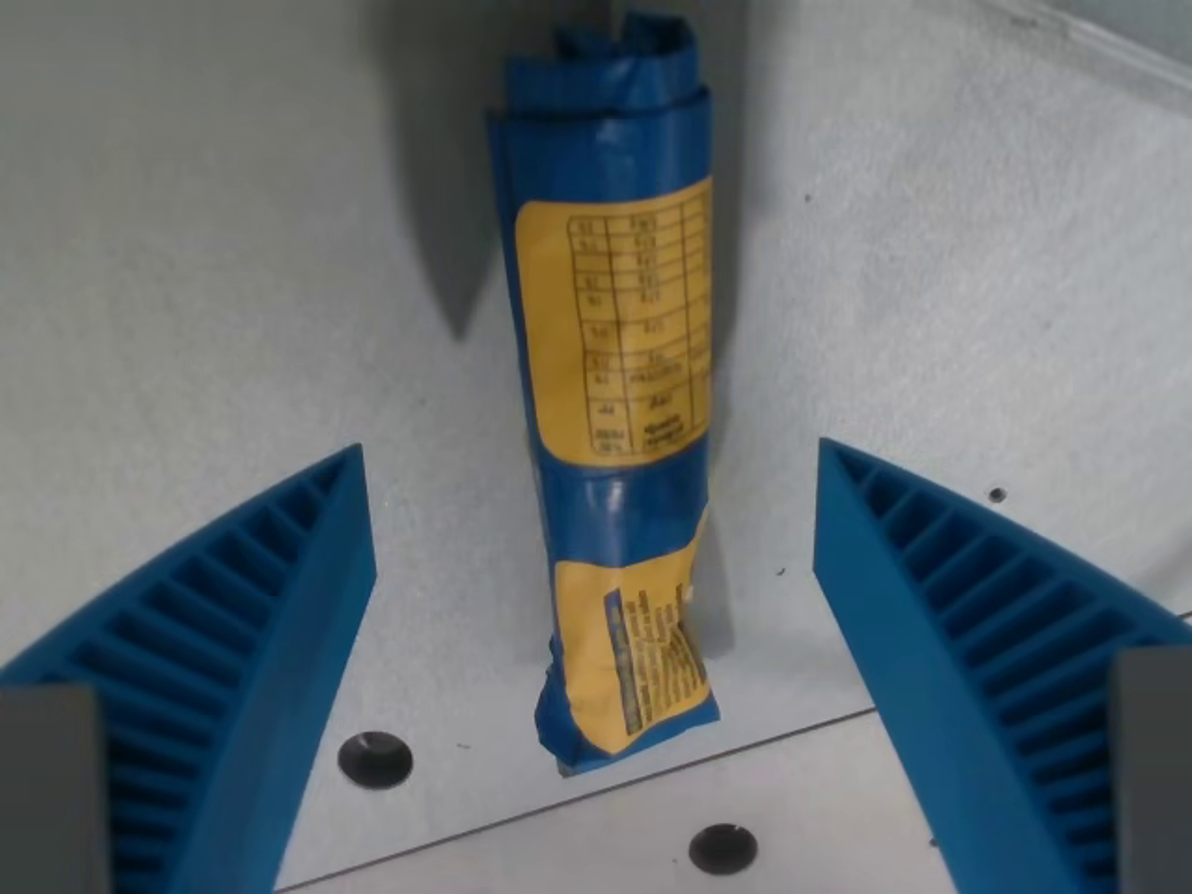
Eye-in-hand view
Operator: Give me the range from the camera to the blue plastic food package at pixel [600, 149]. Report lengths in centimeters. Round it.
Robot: 18
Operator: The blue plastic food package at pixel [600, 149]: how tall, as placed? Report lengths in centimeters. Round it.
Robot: 3
